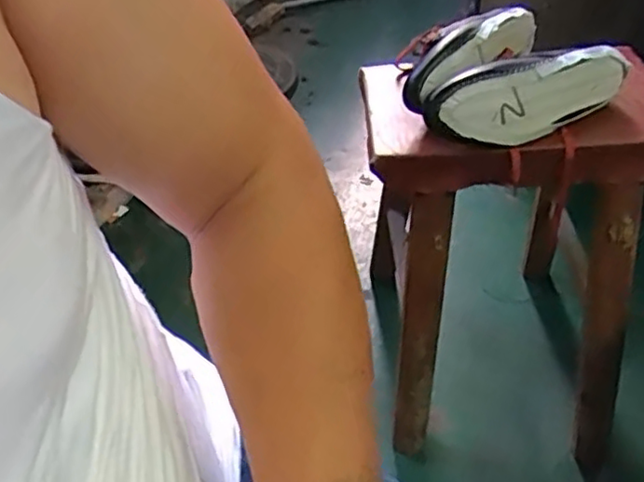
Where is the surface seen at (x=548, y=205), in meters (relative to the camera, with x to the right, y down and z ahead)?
(0.365, -0.058, 1.081)

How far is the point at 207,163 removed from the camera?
0.293 meters

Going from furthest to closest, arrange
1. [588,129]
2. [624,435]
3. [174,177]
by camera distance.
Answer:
[624,435], [588,129], [174,177]

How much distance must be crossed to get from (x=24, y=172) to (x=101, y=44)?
62 millimetres

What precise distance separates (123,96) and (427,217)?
60.8cm

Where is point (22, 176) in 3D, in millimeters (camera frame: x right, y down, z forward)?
(-91, -20, 196)

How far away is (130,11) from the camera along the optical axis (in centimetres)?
24.3

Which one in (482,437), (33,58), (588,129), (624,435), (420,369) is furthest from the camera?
(482,437)

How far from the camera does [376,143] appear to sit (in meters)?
0.797

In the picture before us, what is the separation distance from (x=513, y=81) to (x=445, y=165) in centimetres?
11.6

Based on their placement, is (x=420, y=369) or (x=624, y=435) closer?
(x=420, y=369)

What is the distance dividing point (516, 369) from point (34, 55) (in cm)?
106.6

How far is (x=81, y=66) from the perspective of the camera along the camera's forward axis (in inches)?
8.94

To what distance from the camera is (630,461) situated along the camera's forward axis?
1.003 metres

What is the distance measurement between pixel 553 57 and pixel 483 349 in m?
0.593

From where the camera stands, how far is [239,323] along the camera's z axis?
1.043 ft

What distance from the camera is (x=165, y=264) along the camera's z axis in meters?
0.417

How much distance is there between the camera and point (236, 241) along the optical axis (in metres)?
0.315

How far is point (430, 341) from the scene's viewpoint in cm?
89.8

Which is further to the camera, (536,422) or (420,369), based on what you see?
(536,422)

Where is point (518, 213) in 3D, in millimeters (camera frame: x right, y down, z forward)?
(410, -58, 1396)

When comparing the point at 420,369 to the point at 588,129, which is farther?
the point at 420,369

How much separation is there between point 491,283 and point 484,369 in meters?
0.152
